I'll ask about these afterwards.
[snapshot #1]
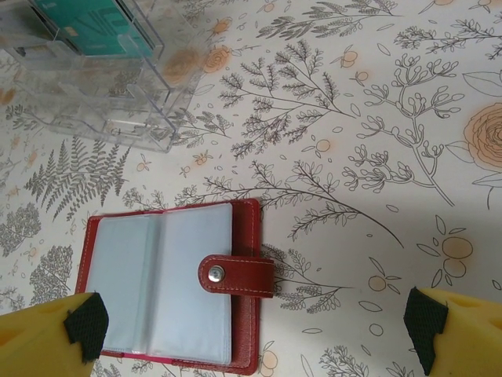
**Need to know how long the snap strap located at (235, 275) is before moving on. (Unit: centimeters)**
4.4 cm

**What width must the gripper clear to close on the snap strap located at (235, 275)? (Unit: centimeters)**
2.1 cm

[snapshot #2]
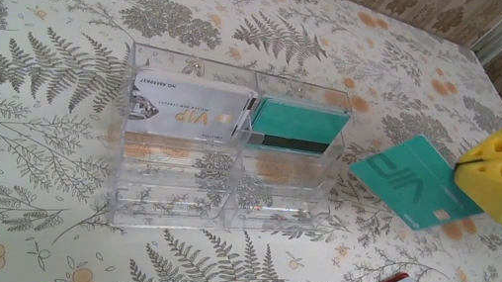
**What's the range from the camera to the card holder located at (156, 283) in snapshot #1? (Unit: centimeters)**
20.9 cm

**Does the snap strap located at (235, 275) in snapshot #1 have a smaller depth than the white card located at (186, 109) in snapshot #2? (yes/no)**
yes

